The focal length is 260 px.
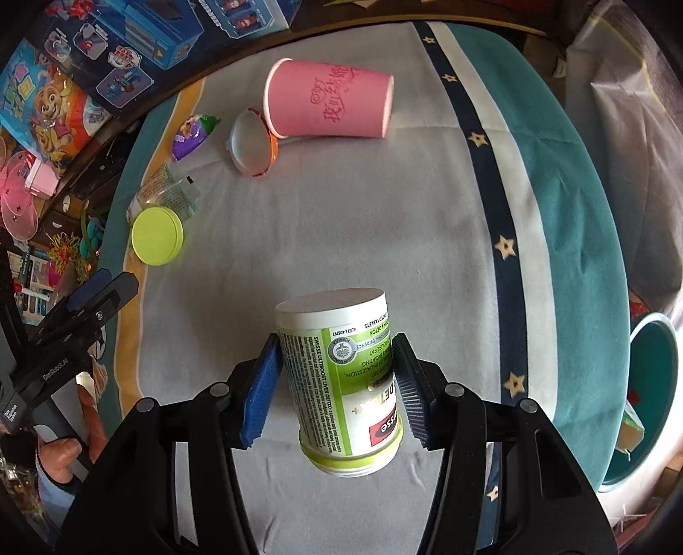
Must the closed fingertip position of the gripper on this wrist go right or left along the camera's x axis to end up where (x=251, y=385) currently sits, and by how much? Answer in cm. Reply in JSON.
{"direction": "left", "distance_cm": 3.0}

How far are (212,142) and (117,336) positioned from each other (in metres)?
0.24

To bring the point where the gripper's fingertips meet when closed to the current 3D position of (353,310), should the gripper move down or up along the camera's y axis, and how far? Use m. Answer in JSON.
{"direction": "up", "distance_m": 0.024}

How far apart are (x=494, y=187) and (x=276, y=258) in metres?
0.17

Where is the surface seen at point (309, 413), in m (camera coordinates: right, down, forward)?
(-0.012, 0.057, 0.097)

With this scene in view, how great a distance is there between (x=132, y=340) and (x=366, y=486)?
258 mm

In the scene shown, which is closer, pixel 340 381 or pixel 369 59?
pixel 340 381

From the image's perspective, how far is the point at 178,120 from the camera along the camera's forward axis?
0.899 ft

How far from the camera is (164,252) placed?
202 mm

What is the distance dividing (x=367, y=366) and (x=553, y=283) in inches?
5.74

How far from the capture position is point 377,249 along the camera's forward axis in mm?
170

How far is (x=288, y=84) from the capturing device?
14.4cm

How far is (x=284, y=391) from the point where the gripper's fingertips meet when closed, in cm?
6.7

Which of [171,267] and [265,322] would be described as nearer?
[265,322]

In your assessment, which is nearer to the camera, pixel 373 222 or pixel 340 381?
pixel 340 381

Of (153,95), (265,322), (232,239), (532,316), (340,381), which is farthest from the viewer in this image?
(153,95)

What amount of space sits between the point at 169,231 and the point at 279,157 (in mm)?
118

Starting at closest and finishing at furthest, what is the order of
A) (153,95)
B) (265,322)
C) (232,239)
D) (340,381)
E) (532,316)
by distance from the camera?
(340,381), (532,316), (265,322), (232,239), (153,95)

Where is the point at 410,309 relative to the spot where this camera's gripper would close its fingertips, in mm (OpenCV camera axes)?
(43, -15, 28)

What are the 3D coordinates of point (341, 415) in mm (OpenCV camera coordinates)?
(1, 54, 92)

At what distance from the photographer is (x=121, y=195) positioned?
0.27m

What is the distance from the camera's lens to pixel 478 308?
0.15 meters

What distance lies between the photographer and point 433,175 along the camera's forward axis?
17.1cm

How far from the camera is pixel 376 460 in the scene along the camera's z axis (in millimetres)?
94

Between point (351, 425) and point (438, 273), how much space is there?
10.6 centimetres

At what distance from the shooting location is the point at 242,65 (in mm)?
263

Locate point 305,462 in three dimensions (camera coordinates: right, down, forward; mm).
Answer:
(-23, 132, 149)
